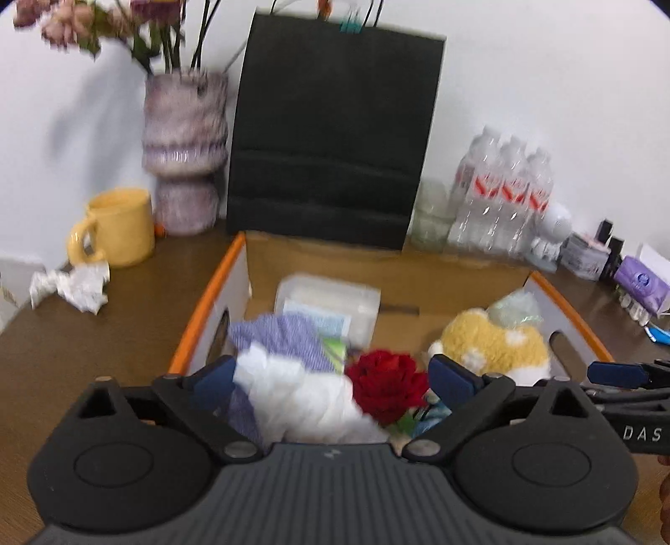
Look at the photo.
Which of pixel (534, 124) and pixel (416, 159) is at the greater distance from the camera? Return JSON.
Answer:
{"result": "pixel (534, 124)"}
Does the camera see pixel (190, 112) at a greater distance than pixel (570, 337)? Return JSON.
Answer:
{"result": true}
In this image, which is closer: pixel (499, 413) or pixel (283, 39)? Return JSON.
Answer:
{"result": "pixel (499, 413)"}
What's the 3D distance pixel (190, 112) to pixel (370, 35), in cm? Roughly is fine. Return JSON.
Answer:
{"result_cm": 25}
